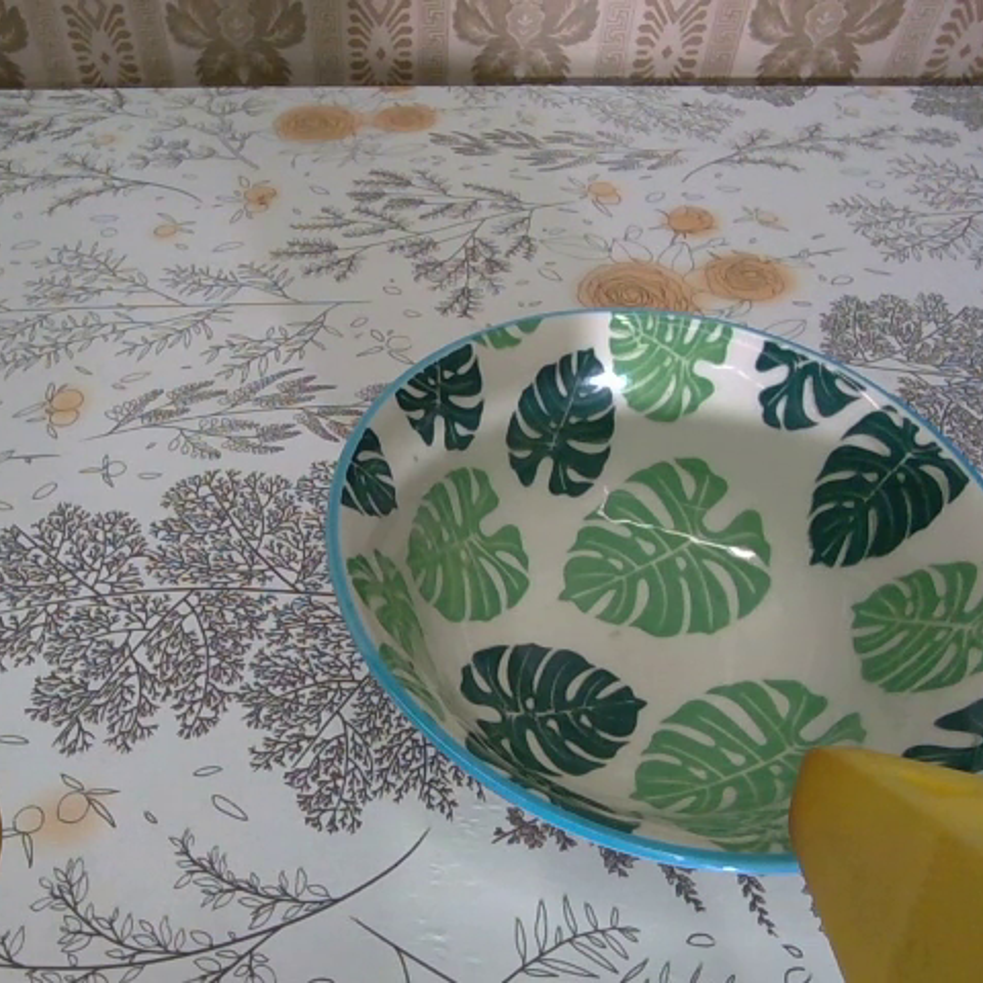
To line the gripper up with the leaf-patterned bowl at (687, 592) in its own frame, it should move 68 mm to the right and 26 mm down.
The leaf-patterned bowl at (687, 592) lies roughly 111 mm from the fingertips.
